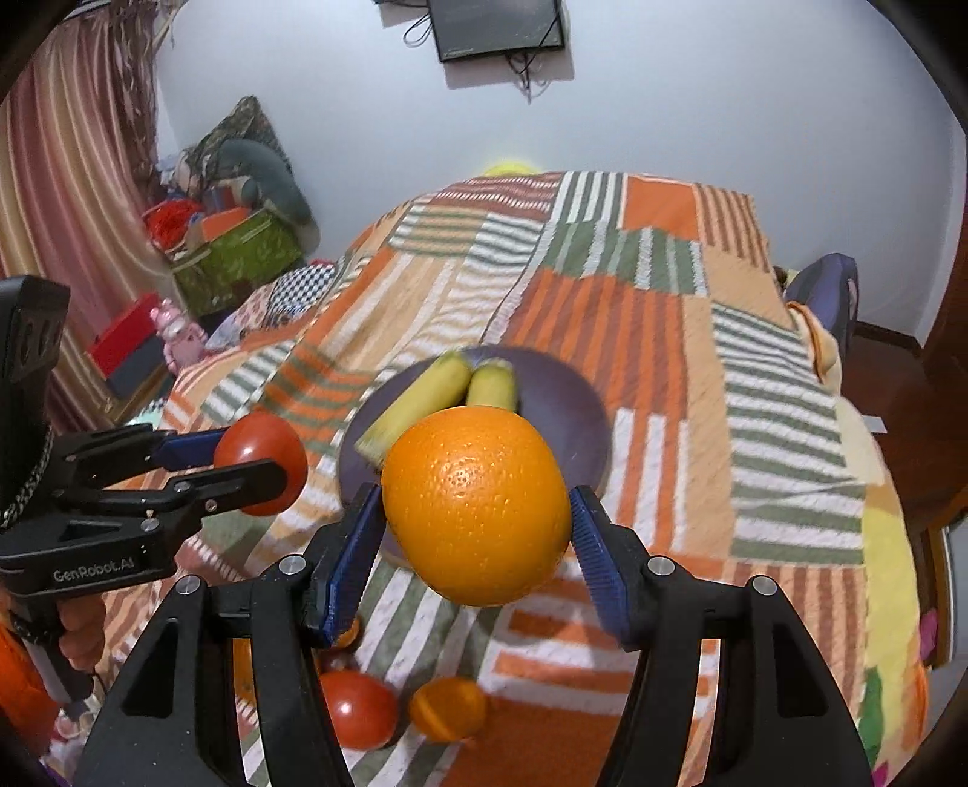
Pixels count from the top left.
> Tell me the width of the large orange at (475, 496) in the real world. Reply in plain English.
Probably around 5.0 cm.
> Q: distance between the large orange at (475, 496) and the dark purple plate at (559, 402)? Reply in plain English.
18.8 cm or so.
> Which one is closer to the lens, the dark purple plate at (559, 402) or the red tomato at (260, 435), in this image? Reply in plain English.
Going with the red tomato.
